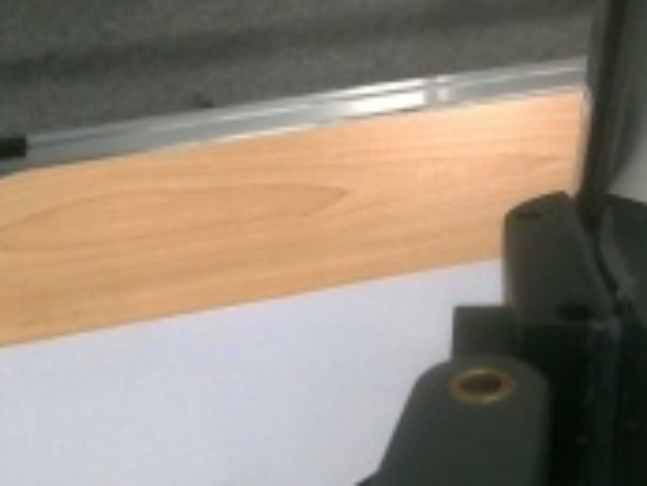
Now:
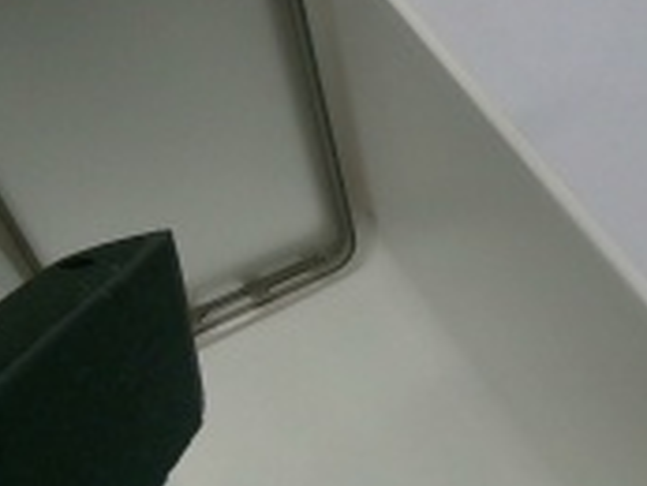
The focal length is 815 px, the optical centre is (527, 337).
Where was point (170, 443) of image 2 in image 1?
on the gripper
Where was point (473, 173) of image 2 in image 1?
out of view
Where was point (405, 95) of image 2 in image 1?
out of view
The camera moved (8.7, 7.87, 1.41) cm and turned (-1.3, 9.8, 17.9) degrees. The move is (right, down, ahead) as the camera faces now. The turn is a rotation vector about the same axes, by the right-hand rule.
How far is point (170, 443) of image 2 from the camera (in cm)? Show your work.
Match in image 1: it moves with the camera, so can't triangulate
Estimated depth ≈ 8.4 cm
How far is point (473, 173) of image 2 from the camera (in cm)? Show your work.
Match in image 1: out of view, so can't triangulate
Estimated depth ≈ 16.8 cm
